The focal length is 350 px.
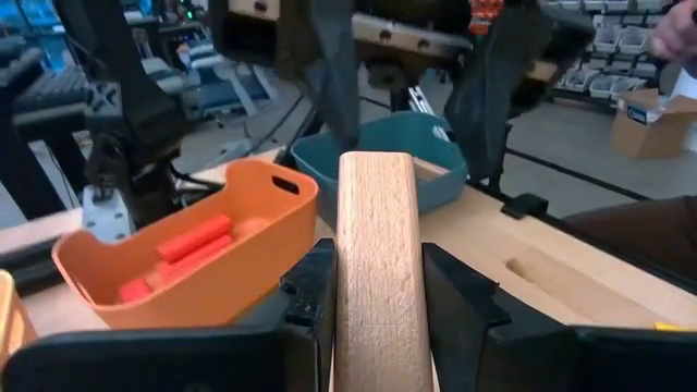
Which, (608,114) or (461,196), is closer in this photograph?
(461,196)

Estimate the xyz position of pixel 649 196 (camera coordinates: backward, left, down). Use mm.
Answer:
(-1749, -1495, -15)

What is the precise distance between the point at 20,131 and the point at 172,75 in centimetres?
34.4

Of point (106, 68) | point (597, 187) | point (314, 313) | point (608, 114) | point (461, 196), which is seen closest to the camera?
point (314, 313)

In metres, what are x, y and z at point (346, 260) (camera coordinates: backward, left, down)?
(-0.098, 0.001, 0.017)

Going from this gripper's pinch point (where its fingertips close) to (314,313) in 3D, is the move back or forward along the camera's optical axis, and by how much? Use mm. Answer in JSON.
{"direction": "back", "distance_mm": 46}

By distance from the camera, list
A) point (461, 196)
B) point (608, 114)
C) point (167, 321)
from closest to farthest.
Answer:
point (167, 321) < point (461, 196) < point (608, 114)

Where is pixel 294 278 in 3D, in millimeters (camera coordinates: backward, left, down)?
(-79, 13, 18)

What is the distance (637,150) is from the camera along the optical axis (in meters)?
2.056

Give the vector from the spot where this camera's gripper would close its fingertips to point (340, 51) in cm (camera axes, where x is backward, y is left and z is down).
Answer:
(-2.7, 1.4, -7.6)

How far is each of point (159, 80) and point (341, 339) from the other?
3.294 ft

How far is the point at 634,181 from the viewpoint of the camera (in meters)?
1.878

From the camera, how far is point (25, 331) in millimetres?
248

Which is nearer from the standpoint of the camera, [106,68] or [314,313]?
[314,313]

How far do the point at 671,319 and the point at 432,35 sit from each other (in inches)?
11.51

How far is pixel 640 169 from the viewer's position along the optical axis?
1981mm

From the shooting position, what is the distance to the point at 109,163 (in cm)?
34.8

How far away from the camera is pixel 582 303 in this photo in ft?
0.964

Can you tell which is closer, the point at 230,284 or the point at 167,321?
the point at 167,321

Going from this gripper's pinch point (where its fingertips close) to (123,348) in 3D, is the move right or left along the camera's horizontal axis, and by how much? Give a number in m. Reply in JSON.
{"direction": "left", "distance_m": 0.032}

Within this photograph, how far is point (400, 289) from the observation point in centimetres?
9.4

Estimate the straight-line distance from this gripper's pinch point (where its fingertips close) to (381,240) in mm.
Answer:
12

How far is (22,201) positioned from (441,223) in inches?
36.73

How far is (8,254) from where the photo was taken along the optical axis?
388 mm

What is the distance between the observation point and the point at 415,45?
0.570ft

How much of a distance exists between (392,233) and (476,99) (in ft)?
0.271

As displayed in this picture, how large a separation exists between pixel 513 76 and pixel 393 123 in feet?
1.142
